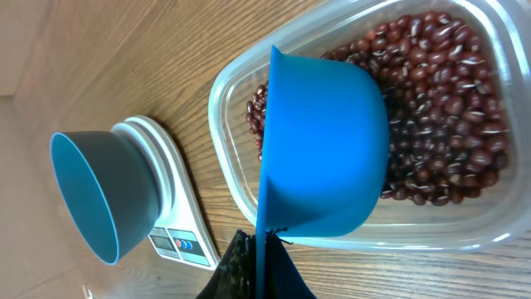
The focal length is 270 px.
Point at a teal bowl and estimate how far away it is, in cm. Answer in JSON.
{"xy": [104, 177], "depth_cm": 26.4}
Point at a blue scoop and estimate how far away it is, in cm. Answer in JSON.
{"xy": [325, 153], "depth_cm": 10.0}
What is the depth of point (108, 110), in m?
0.443
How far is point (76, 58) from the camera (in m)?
0.468
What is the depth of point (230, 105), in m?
0.176
